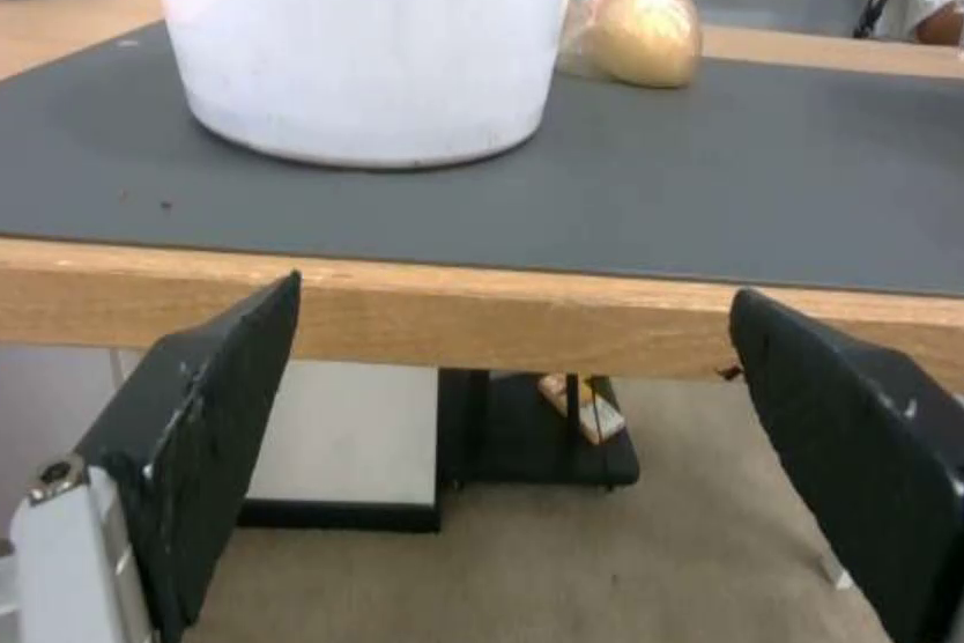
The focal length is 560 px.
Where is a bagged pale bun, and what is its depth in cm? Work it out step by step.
Pixel: (642, 38)
Edge pixels: (589, 58), (697, 14)
Size in the image = sqrt((697 - 589)^2 + (58 - 14)^2) = 117 px
Physical size: about 8.3 cm
Depth = focal length * physical size / size in the image = 560 * 8.3 / 117 = 39.7 cm
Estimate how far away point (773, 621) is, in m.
1.022
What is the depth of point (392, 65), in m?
0.225
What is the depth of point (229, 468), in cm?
9.6
